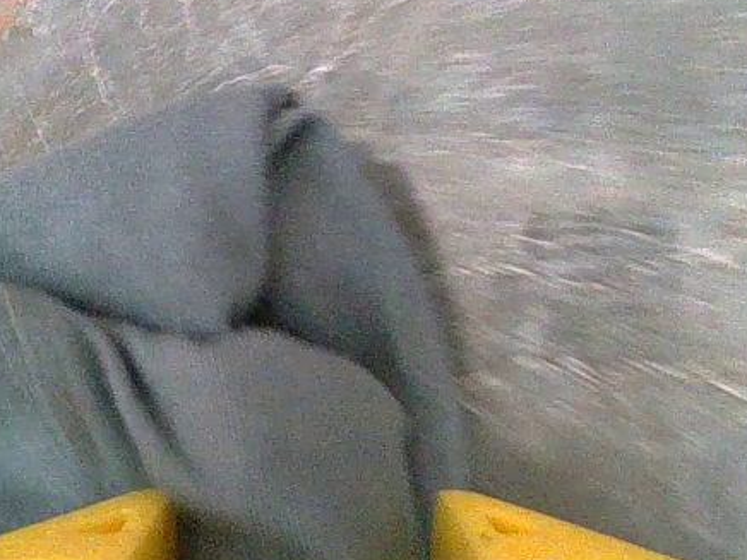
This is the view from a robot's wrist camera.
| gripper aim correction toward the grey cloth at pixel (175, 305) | left: 2 centimetres, then up: 2 centimetres |
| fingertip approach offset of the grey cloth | 2 centimetres |
